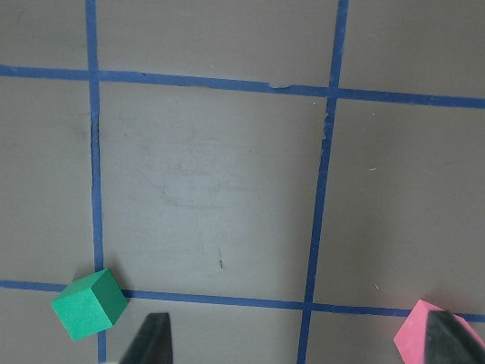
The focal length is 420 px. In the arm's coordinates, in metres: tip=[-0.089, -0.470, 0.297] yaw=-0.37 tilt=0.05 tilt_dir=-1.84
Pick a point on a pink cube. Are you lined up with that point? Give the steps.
Pink cube: pixel (410, 338)
Spot straight below the gripper: (283, 180)
Error right in the picture ≈ 0.137 m
Error up in the picture ≈ -0.171 m
Picture right, in the arm's axes = (cos(yaw), sin(yaw)) = (cos(-0.37), sin(-0.37)) = (0.932, -0.362)
Picture up, in the arm's axes = (-sin(yaw), cos(yaw)) = (0.362, 0.932)
Move = error right × picture right + error up × picture up = 0.137 × (0.932, -0.362) + (-0.171) × (0.362, 0.932) = (0.066, -0.209) m
Target = tip + move = (-0.089, -0.470) + (0.066, -0.209) = (-0.023, -0.679) m
Length of the move = √(0.066² + (-0.209)²) = 0.219 m
Lined up (within 0.02 m)? 0.219 ≥ 0.02, so no
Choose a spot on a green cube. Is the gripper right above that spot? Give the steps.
Green cube: pixel (90, 306)
Spot straight below the gripper: (283, 180)
Error right in the picture ≈ -0.199 m
Error up in the picture ≈ -0.120 m
Picture right, in the arm's axes = (cos(yaw), sin(yaw)) = (cos(-0.37), sin(-0.37)) = (0.932, -0.362)
Picture up, in the arm's axes = (-sin(yaw), cos(yaw)) = (0.362, 0.932)
Move = error right × picture right + error up × picture up = -0.199 × (0.932, -0.362) + (-0.120) × (0.362, 0.932) = (-0.229, -0.040) m
Target = tip + move = (-0.089, -0.470) + (-0.229, -0.040) = (-0.318, -0.510) m
Length of the move = √((-0.229)² + (-0.040)²) = 0.232 m
Lined up (within 0.02 m)? 0.232 ≥ 0.02, so no
